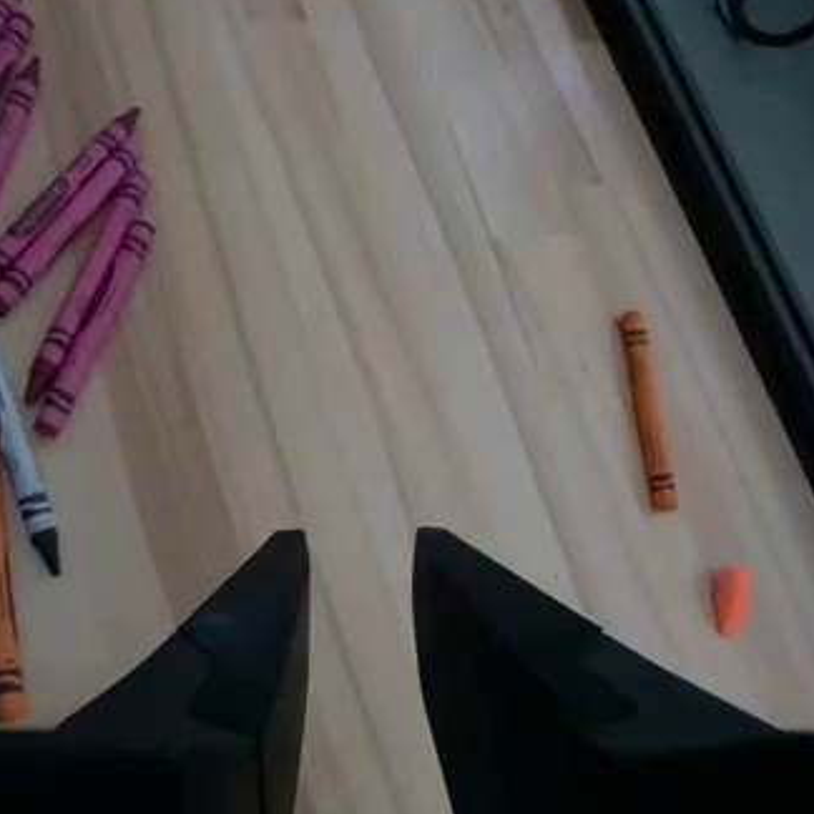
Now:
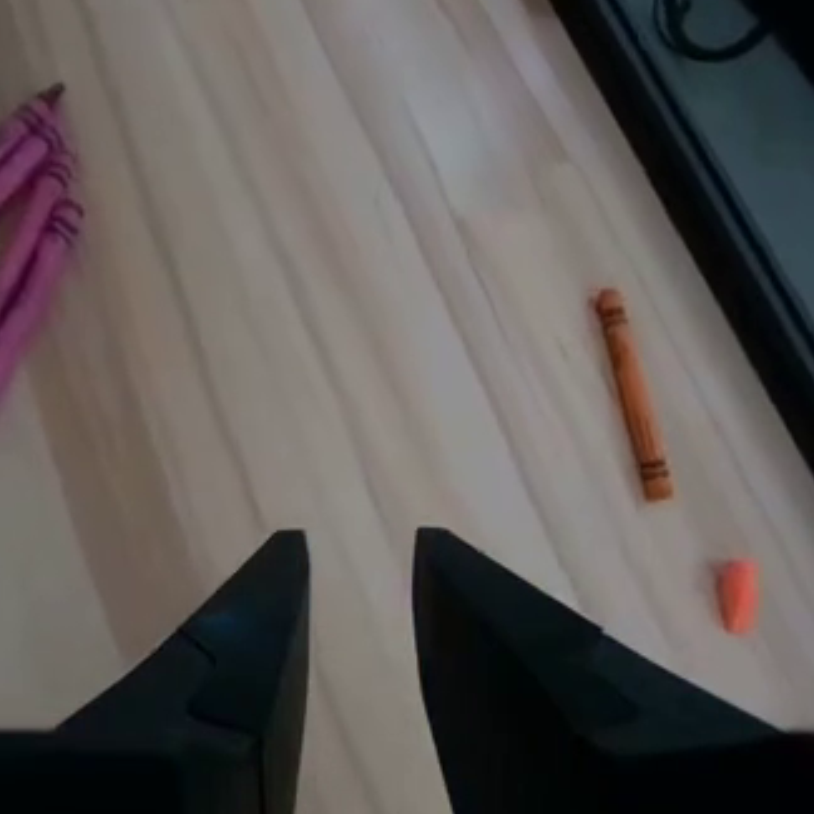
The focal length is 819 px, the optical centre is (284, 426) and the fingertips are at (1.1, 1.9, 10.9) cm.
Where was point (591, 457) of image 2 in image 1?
[603, 469]
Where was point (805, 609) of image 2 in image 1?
[794, 615]
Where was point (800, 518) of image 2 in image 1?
[797, 532]
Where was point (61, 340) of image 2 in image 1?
[132, 347]
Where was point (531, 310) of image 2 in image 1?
[557, 329]
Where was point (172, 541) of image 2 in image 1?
[222, 532]
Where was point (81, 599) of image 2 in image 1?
[144, 578]
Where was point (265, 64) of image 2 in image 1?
[321, 89]
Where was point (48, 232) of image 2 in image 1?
[123, 249]
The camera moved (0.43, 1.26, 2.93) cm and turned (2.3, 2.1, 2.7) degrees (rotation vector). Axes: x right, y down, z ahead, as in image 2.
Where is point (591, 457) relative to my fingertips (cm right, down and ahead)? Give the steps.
Same point in image 1: (603, 469)
Lens distortion: small
Without the rotation = (603, 469) rotated by (-2.3, -2.1, -2.7) degrees = (572, 487)
Shift in y = 487 − 457 = 30 px
Pixels from centre = 487 − 426 = 61 px
Depth = (focal length × move down − pixels from centre × move ahead) / shift = (819 × 1.26 − 61 × 2.93) / 30 = (1031.94 − 178.73) / 30 = 853.21 / 30 = 28.4 cm
Right of the camera = (x − centre x) × depth / focal length = (591 − 284) × 28.4 / 819 = 10.6 cm
Down from the camera = (y − centre y) × depth / focal length = (457 − 426) × 28.4 / 819 = 1.1 cm
From the fingertips = (right, down, depth) − fingertips = (10.6, 1.1, 28.4) − (1.1, 1.9, 10.9) = (9.5, -0.8, 17.5) cm
Would the fingertips close on that exact spot? no
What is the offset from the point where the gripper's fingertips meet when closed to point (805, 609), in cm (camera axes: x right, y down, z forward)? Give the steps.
Same point in image 1: (794, 615)
Lens distortion: small
Without the rotation = (794, 615) rotated by (-2.3, -2.1, -2.7) degrees = (767, 622)
Shift in x = 767 − 805 = -38 px
Pixels from centre = 767 − 284 = 483 px
Depth = (focal length × move right − pixels from centre × move ahead) / shift = (819 × 0.43 − 483 × 2.93) / (-38) = (352.17 − 1415.19) / (-38) = -1063.02 / (-38) = 28.0 cm
Right of the camera ≈ 18.1 cm
Down from the camera ≈ 6.4 cm
From the fingertips = (right, down, depth) − fingertips = (18.1, 6.4, 28.0) − (1.1, 1.9, 10.9) = (17.0, 4.5, 17.1) cm
Would the fingertips close on that exact spot? no
